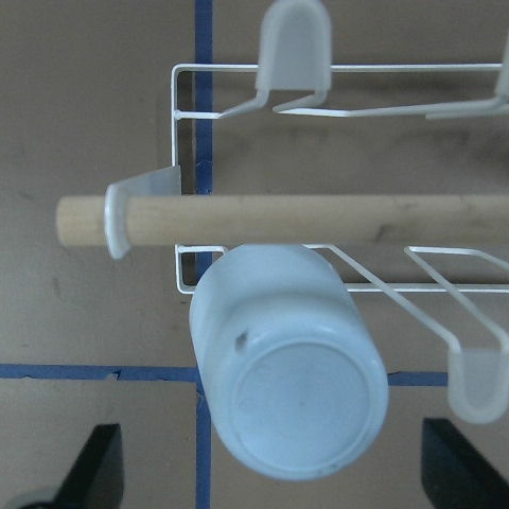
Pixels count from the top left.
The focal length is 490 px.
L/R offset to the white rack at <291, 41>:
4 mm to the right
